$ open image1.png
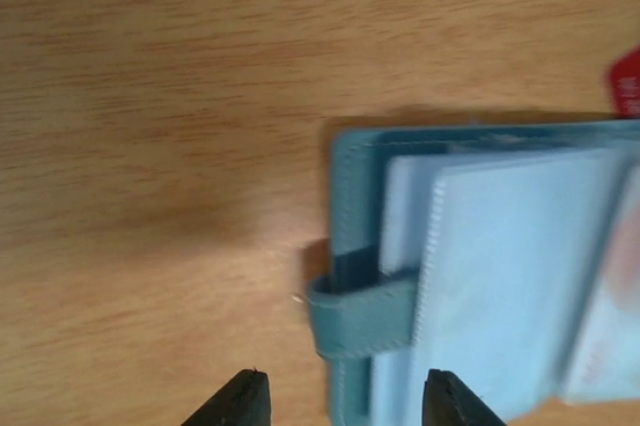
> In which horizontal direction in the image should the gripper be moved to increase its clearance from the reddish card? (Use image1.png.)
left
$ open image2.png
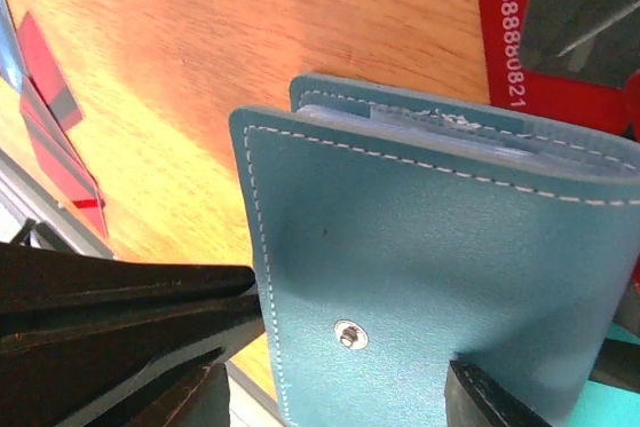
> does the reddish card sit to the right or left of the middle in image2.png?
left
